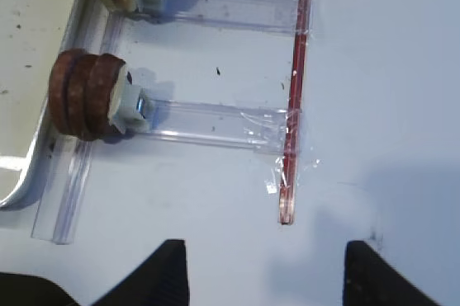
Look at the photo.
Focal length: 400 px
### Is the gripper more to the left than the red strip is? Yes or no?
yes

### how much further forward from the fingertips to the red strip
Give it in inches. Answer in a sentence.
Depth-wise, along the approach, the red strip lies in front of the fingers by 7.4 in.

